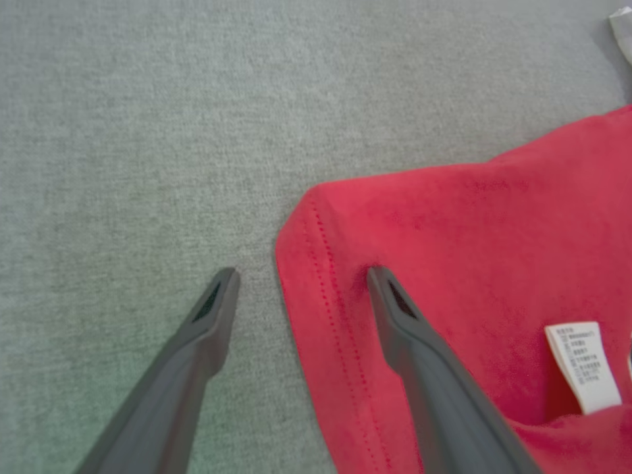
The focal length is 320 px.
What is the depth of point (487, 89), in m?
0.16
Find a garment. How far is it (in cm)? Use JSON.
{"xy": [558, 234], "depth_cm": 13.8}
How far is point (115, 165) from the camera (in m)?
0.11
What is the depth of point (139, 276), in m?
0.10
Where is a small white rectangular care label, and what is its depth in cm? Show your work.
Location: (573, 338)
Opposite edges: (570, 323), (596, 410)
Apparent span = √((596 − 570)² + (410 − 323)²) = 91 px
Actual span ≈ 3.0 cm
Distance from the camera = focal length × actual span / apparent span = 320 × 3.0 / 91 = 10.5 cm
